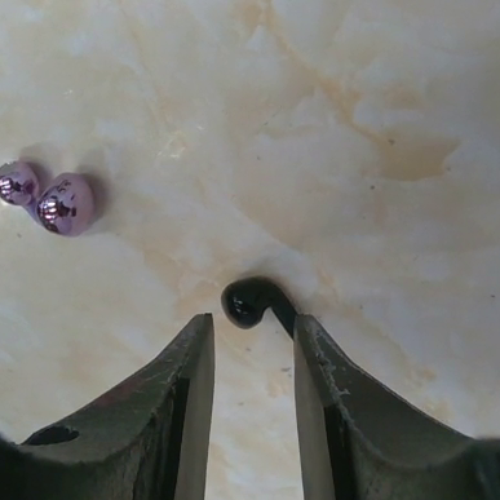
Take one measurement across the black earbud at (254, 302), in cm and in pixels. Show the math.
True size ≈ 2.3 cm
Edges: (222, 298), (293, 308)
Size in the image = √((293 − 222)² + (308 − 298)²) = 72 px
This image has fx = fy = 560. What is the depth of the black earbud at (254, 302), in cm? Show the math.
Depth = focal length × true size ÷ size in the image = 560 × 2.3 ÷ 72 = 17.9 cm
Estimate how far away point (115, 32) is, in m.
0.14
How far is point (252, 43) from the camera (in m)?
0.14
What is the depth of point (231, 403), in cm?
21.0
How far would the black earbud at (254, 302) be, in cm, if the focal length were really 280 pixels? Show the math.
Depth = focal length × true size ÷ size in the image = 280 × 2.3 ÷ 72 = 8.9 cm
